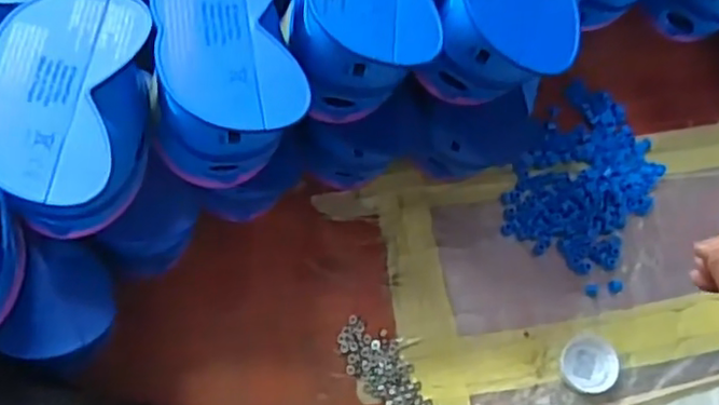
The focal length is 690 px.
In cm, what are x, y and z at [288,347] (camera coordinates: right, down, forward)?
(-4.1, 8.5, 40.0)

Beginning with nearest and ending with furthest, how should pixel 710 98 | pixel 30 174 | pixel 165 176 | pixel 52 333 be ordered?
pixel 30 174 < pixel 52 333 < pixel 165 176 < pixel 710 98

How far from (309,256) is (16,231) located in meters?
0.17

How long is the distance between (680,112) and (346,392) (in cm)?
28.8

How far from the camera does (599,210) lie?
41.5cm

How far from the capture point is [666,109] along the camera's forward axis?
46.3 cm

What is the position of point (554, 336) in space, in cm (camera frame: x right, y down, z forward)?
(11.4, 7.8, 39.9)

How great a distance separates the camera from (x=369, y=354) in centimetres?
39.4

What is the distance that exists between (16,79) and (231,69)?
0.09 meters

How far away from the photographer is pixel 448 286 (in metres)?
0.41

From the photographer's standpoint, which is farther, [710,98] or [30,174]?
[710,98]

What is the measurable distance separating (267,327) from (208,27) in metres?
0.19

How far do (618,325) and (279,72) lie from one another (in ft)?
0.83

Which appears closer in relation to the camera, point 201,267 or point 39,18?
point 39,18

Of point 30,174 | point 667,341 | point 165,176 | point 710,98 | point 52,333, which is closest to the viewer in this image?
point 30,174

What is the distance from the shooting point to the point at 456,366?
392mm

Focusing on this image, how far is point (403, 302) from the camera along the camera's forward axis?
405mm

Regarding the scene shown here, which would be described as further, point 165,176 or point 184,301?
point 184,301

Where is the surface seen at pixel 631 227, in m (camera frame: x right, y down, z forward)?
(0.167, 0.015, 0.422)

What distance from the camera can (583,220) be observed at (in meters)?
0.41

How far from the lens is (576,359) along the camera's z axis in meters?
0.39

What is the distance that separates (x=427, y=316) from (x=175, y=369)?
148 mm

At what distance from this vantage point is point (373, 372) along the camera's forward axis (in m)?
0.39
